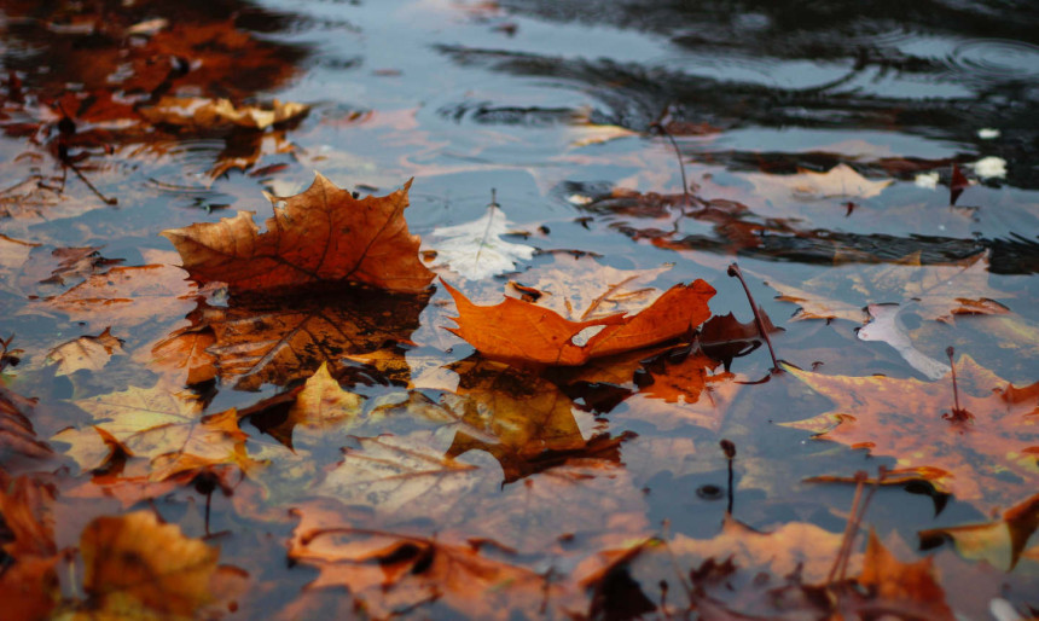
Depth reading at the small stick @ <756, 313>? Answer: 17.5 in.
how far the spot at <390, 216> from the small stick @ <756, 313> Answer: 7.6 in.
Find the depth of the maple leaf @ <558, 332>. Answer: 15.9 in.
